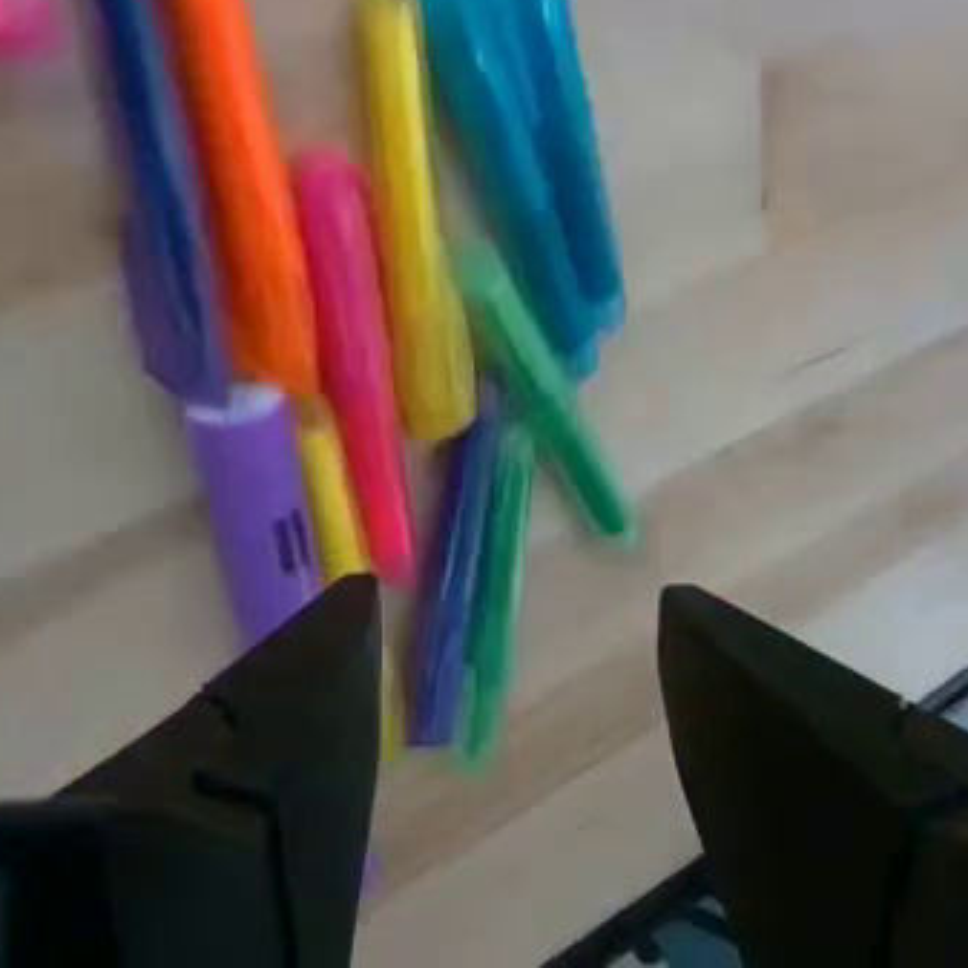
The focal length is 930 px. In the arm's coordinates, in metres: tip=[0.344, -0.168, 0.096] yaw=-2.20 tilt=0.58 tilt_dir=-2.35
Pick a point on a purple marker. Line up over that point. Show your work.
Purple marker: at (245, 449)
Where the gripper would land: (287, 427)
Gap right in the picture ≈ -0.008 m
Gap up in the picture ≈ -0.002 m
Picture right, in the arm's axes = (cos(yaw), sin(yaw)) = (cos(-2.20), sin(-2.20)) = (-0.589, -0.808)
Picture up, in the arm's axes = (-sin(yaw), cos(yaw)) = (0.808, -0.589)
Move = gap right * picture right + gap up * picture up = -0.008 * (-0.589, -0.808) + (-0.002) * (0.808, -0.589) = (0.003, 0.008) m
Goal = tip + move = (0.344, -0.168) + (0.003, 0.008) = (0.347, -0.160) m
Distance to move = sqrt(0.003^2 + 0.008^2) = 0.009 m
Lined up to begin with (within 0.02 m)? 0.009 < 0.02, so yes
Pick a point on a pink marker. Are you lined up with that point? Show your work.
Pink marker: at (328, 179)
Where the gripper would land: (287, 427)
Gap right in the picture ≈ 0.014 m
Gap up in the picture ≈ 0.040 m
Picture right, in the arm's axes = (cos(yaw), sin(yaw)) = (cos(-2.20), sin(-2.20)) = (-0.589, -0.808)
Picture up, in the arm's axes = (-sin(yaw), cos(yaw)) = (0.808, -0.589)
Move = gap right * picture right + gap up * picture up = 0.014 * (-0.589, -0.808) + 0.040 * (0.808, -0.589) = (0.024, -0.035) m
Goal = tip + move = (0.344, -0.168) + (0.024, -0.035) = (0.368, -0.203) m
Distance to move = sqrt(0.024^2 + (-0.035)^2) = 0.042 m
Lined up (within 0.02 m)? 0.042 >= 0.02, so no
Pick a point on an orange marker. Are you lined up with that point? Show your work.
Orange marker: at (219, 61)
Where the gripper would land: (287, 427)
Gap right in the picture ≈ -0.004 m
Gap up in the picture ≈ 0.059 m
Picture right, in the arm's axes = (cos(yaw), sin(yaw)) = (cos(-2.20), sin(-2.20)) = (-0.589, -0.808)
Picture up, in the arm's axes = (-sin(yaw), cos(yaw)) = (0.808, -0.589)
Move = gap right * picture right + gap up * picture up = -0.004 * (-0.589, -0.808) + 0.059 * (0.808, -0.589) = (0.050, -0.032) m
Goal = tip + move = (0.344, -0.168) + (0.050, -0.032) = (0.394, -0.200) m
Distance to move = sqrt(0.050^2 + (-0.032)^2) = 0.059 m
Lined up (within 0.02 m)? 0.059 >= 0.02, so no
